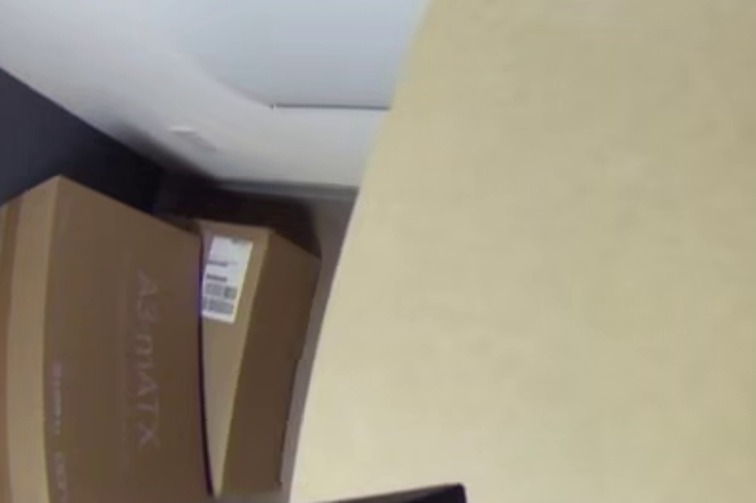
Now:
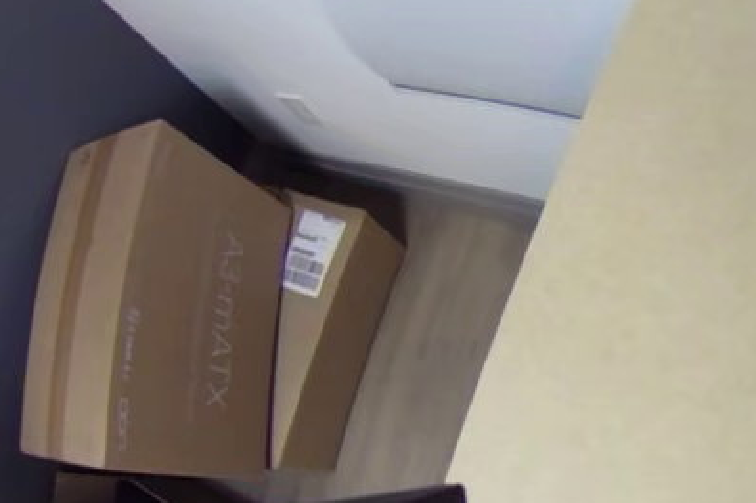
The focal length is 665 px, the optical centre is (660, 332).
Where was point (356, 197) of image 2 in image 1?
[265, 216]
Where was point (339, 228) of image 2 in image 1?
[247, 249]
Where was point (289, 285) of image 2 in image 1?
[208, 314]
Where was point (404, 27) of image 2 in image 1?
[260, 53]
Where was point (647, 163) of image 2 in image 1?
[439, 175]
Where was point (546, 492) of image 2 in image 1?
out of view
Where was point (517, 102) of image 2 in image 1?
[383, 107]
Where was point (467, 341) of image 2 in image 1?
hidden
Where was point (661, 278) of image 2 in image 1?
[457, 292]
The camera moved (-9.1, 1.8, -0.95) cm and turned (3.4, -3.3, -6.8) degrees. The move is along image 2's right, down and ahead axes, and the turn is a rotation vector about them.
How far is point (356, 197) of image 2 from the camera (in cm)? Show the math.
In image 1: (265, 216)
Lens distortion: too large to triangulate
Depth by eye: about 134.2 cm
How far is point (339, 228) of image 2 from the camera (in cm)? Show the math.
In image 1: (247, 249)
Lens distortion: too large to triangulate
Depth by eye: about 111.0 cm
